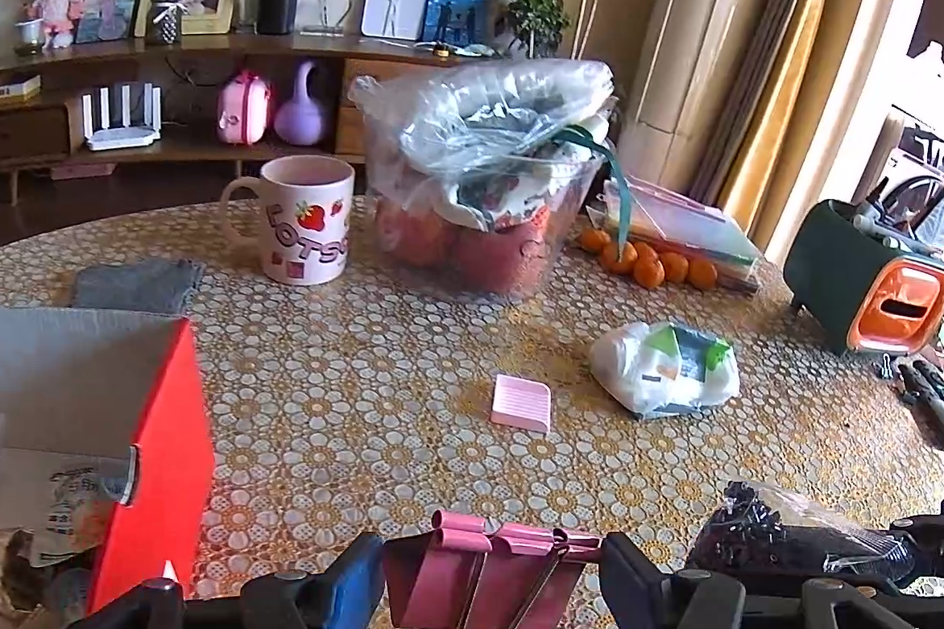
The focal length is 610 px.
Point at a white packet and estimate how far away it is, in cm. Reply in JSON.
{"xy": [664, 367], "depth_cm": 44.5}
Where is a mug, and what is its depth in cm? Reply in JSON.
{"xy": [302, 218], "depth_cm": 45.0}
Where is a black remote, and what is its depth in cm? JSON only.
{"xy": [937, 404], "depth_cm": 55.3}
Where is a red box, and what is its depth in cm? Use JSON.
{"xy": [163, 459], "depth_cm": 23.2}
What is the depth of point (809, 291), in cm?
62.5
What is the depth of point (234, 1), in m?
1.443
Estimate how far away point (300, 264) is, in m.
0.478
